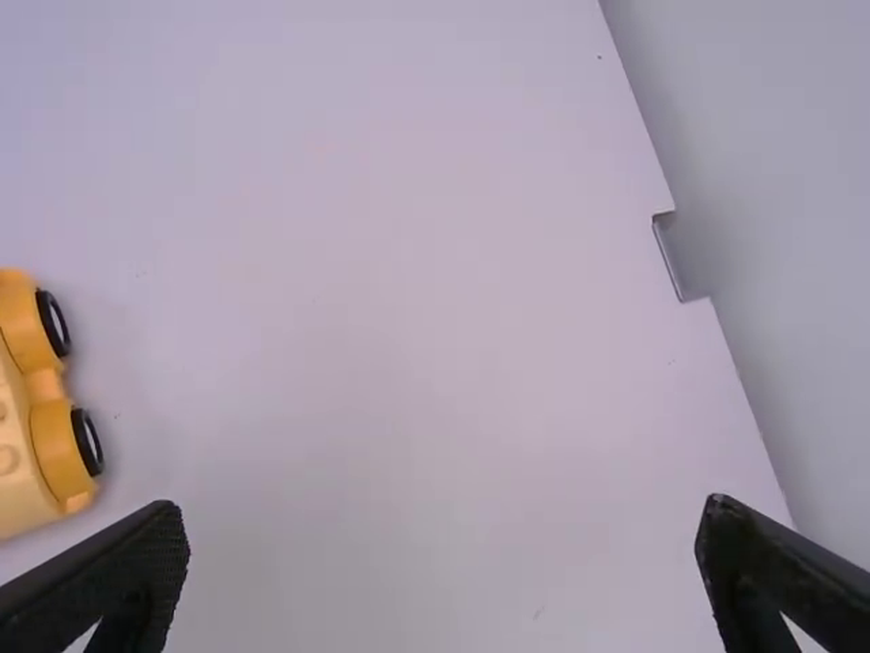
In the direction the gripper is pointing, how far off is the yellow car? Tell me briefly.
0.08 m more.
